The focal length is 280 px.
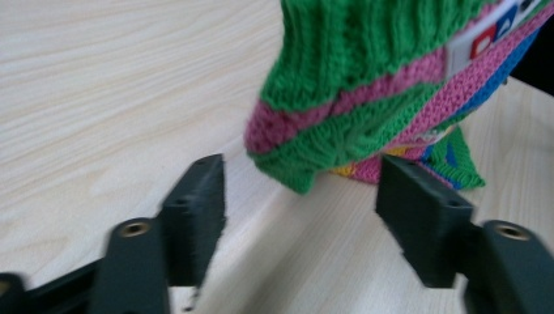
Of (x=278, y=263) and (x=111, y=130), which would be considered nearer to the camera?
(x=278, y=263)

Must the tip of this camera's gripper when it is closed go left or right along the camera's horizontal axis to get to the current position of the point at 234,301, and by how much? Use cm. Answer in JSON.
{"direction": "left", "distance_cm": 2.7}

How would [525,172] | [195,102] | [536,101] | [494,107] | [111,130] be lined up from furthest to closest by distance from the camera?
[536,101]
[494,107]
[525,172]
[195,102]
[111,130]

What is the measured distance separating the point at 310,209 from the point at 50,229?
4.76 inches

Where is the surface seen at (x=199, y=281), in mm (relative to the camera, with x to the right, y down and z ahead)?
(-20, 32, 73)

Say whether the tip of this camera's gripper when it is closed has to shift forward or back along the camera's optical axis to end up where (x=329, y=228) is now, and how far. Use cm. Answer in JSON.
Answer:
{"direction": "forward", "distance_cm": 3.9}

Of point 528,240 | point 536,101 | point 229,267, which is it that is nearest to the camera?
point 528,240

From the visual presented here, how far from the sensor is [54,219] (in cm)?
12.3

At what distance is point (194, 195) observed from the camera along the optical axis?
2.82 inches

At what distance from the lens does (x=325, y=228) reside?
152 millimetres

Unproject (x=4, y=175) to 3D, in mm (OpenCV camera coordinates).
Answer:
(-126, 9, 131)

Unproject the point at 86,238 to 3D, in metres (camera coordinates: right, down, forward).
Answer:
(-0.082, 0.035, 0.121)

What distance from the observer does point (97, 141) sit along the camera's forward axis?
15.4cm

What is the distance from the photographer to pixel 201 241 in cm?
7.4

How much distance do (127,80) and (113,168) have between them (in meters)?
0.08

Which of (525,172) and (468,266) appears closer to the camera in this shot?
(468,266)

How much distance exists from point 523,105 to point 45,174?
428 mm

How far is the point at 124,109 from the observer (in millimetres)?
175

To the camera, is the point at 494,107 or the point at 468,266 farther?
the point at 494,107

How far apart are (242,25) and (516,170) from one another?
277mm

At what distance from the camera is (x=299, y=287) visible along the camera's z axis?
0.420 feet

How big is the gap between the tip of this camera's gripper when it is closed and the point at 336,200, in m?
0.06

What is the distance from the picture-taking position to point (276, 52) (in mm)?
266

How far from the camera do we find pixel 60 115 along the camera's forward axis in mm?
161

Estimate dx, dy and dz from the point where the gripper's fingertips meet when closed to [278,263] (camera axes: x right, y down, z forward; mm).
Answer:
(-9, 42, 19)

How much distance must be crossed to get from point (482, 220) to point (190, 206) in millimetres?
194

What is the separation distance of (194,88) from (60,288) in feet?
0.54
